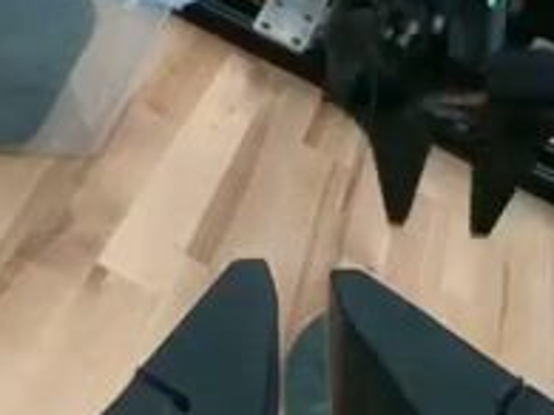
[INFO] the spot at (194, 402) depth from viewpoint: 72 millimeters
[INFO] z offset the spot at (69, 152) from the spot at (55, 274): 80 millimeters
[INFO] closest between the spot at (328, 140) and the spot at (98, 200): the spot at (98, 200)
[INFO] foreground pick, the spot at (240, 342) vs the spot at (294, 365): the spot at (240, 342)
